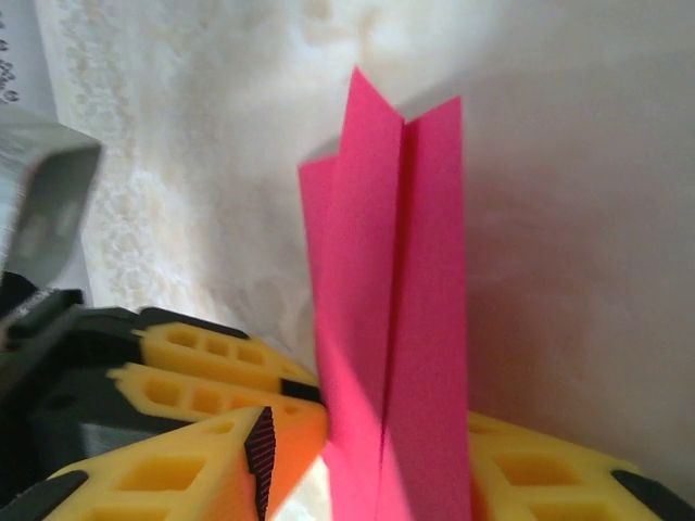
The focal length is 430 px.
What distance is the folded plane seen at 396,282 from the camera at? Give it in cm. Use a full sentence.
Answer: From the lens, the folded plane seen at 396,282 is about 9.7 cm away.
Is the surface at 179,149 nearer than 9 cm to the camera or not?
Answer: No.
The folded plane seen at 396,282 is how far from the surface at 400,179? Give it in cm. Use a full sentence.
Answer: A string stretched from the surface at 400,179 to the folded plane seen at 396,282 would measure 2.3 cm.
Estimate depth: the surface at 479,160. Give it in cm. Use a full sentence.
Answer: The surface at 479,160 lies at roughly 8.5 cm from the camera.
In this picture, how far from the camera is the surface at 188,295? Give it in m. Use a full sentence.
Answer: In camera coordinates, the surface at 188,295 has a depth of 0.248 m.
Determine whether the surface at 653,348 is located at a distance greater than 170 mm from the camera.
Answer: No.
